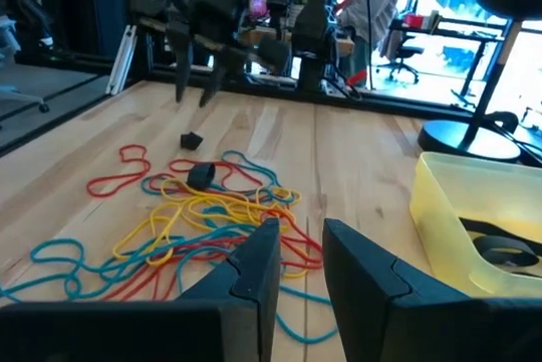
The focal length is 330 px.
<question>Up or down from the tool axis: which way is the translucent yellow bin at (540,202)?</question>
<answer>In the end effector's frame, the vertical direction toward the translucent yellow bin at (540,202) is down.</answer>
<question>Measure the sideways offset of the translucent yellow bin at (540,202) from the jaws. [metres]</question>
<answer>For the fingers to line up with the translucent yellow bin, the hand should shift 0.299 m to the right.</answer>
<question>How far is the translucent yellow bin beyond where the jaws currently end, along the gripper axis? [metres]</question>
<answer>Moving straight along its axis, the tool tip reaches the level of the translucent yellow bin after 0.252 m.</answer>
